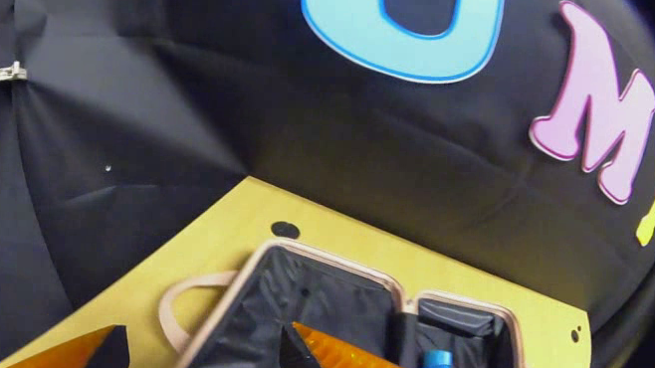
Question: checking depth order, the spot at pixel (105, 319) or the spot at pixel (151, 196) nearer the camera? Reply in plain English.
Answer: Pretty sure it's the spot at pixel (105, 319).

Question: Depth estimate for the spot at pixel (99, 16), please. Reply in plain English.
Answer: About 39.2 centimetres from the camera.

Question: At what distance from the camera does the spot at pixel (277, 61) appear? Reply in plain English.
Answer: It's roughly 48.6 centimetres from the lens.

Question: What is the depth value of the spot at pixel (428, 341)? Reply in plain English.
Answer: It's about 43.1 centimetres away.

